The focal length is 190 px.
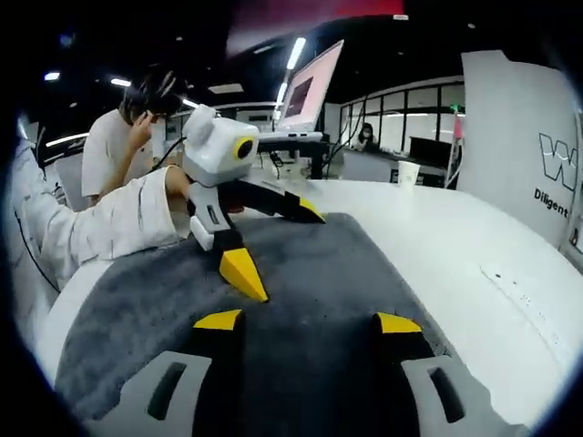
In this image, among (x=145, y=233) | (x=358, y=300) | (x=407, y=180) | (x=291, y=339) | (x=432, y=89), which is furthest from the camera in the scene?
(x=432, y=89)

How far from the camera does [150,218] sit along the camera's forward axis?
0.173 metres

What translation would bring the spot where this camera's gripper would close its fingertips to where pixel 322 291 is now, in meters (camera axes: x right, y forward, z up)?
(0.006, 0.027, 0.001)

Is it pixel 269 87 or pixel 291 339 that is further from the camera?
pixel 269 87

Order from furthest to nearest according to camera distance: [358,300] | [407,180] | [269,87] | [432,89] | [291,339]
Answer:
[269,87]
[432,89]
[407,180]
[358,300]
[291,339]

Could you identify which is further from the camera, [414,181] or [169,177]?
[414,181]

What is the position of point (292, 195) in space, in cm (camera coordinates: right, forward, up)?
(-1.2, 26.1, 4.3)

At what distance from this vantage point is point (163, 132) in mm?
5016

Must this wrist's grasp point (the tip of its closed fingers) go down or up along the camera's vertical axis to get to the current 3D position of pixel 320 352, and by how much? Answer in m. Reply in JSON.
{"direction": "down", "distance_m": 0.024}

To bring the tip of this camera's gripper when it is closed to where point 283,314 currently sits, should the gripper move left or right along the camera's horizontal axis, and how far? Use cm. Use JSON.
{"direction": "left", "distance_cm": 2.5}

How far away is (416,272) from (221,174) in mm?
231

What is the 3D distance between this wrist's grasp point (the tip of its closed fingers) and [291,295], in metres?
0.030

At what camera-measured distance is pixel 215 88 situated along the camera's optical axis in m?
4.204

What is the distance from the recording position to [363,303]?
0.141 meters

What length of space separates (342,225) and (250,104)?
21.985 feet

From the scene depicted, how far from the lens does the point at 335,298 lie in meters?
0.148

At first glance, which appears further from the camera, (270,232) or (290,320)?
(270,232)

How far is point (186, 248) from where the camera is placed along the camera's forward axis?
198 millimetres

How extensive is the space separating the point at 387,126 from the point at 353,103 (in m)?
2.018

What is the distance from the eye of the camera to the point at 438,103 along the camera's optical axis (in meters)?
2.372

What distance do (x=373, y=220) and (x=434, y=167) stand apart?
2351mm

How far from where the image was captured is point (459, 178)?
1.805m

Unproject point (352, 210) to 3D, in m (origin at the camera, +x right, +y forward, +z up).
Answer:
(0.091, 0.334, 0.028)

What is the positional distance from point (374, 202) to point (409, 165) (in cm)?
24.2

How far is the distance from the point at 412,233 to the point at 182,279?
30.6 cm

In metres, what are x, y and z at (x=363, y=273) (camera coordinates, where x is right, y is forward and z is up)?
(0.060, 0.176, -0.045)

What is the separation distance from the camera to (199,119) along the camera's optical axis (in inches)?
5.86
